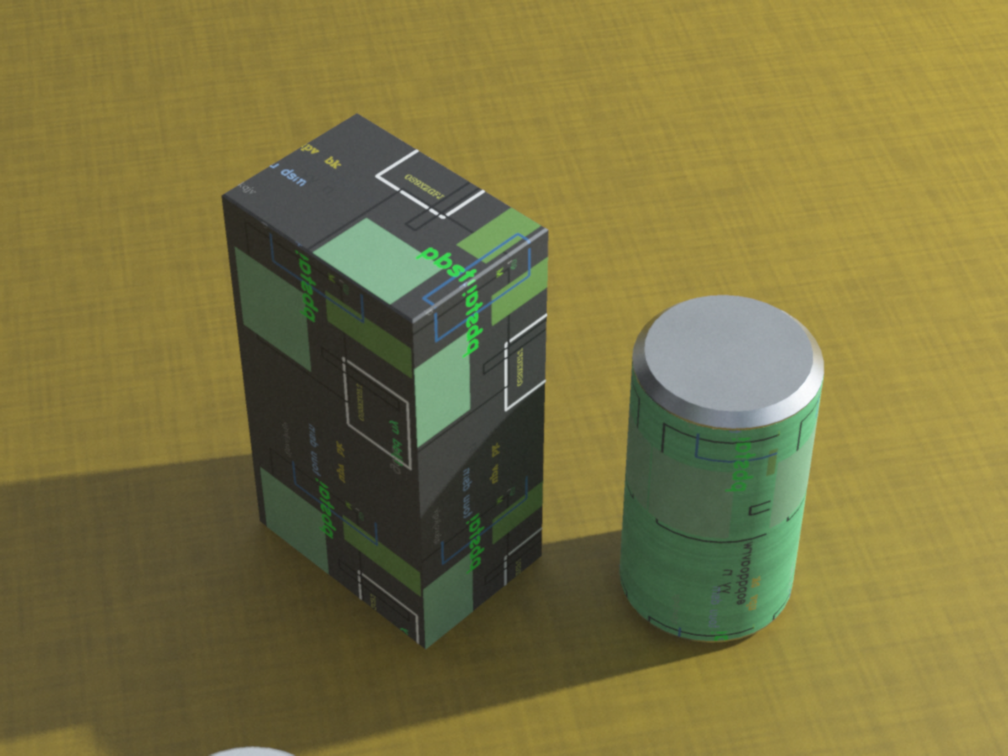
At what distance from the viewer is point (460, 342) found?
0.701m

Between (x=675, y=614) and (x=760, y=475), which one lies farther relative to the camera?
(x=675, y=614)

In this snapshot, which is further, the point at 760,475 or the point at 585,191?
the point at 585,191

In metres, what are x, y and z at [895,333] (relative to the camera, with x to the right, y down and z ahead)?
(0.169, -0.019, 0.915)

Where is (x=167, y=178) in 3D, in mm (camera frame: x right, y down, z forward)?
(-157, -93, 990)

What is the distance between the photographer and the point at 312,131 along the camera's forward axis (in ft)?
3.331

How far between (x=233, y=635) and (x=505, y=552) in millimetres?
106

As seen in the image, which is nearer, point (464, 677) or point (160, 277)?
point (464, 677)

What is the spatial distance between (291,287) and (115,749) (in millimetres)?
181

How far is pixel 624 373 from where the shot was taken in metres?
0.897

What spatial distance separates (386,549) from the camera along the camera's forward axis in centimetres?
77.0

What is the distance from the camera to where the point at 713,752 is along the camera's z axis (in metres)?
0.758

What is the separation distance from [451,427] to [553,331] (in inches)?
7.83

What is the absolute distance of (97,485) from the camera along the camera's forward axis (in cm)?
85.0

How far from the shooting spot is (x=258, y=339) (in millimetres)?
756

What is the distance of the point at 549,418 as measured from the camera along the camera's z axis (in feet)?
2.878

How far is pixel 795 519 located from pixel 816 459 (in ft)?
0.335

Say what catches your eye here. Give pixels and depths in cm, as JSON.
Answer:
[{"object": "can", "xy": [717, 465], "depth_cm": 72.2}]
